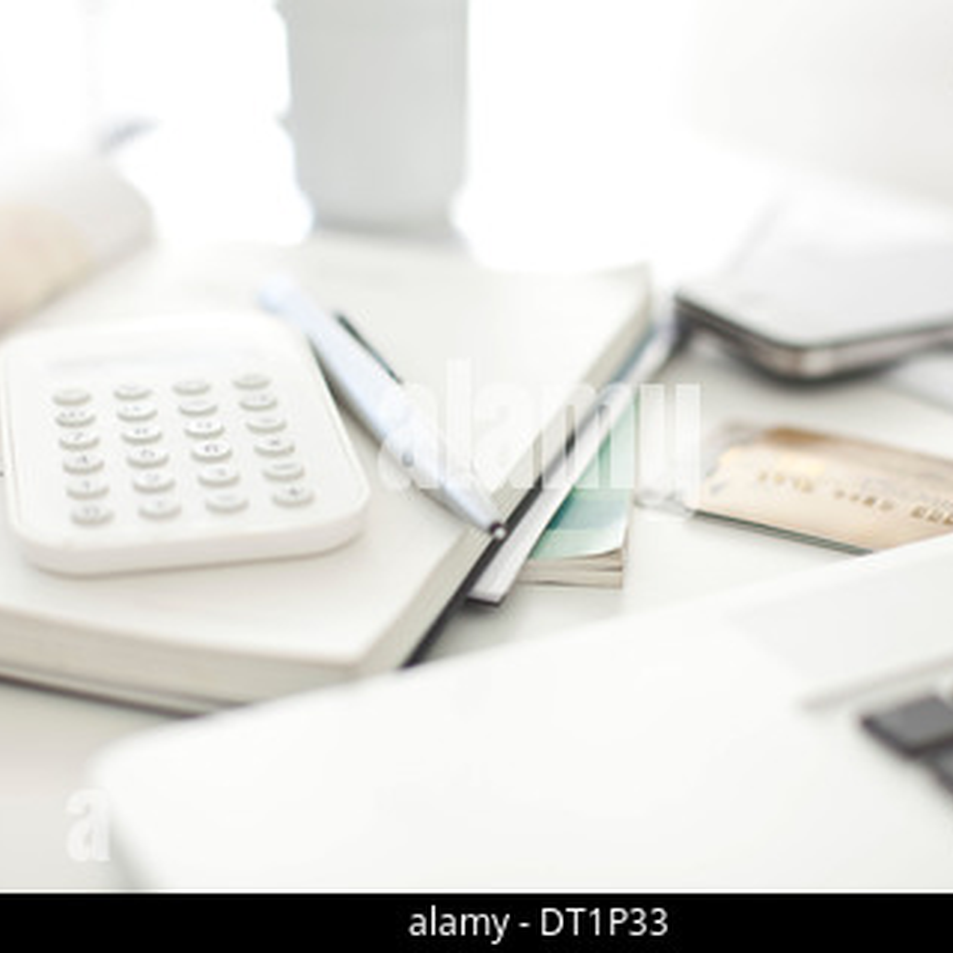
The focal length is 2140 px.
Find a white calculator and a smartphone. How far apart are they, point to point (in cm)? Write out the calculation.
White calculator: at (174, 445), depth ~ 42.9 cm
Smartphone: at (874, 305), depth ~ 55.3 cm
Difference in the image plane ~ 16.4 cm
Depth difference = 55.3 - 42.9 = 12.4 cm
Total distance = sqrt(difference in the image plane**2 + depth difference**2) = sqrt(16.4**2 + 12.4**2) = 20.6 cm
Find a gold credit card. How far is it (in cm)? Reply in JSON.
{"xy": [859, 489], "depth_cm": 47.1}
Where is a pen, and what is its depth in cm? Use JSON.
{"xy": [382, 406], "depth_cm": 45.4}
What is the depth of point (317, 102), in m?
0.59
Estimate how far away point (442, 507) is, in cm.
42.8
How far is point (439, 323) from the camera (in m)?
0.52
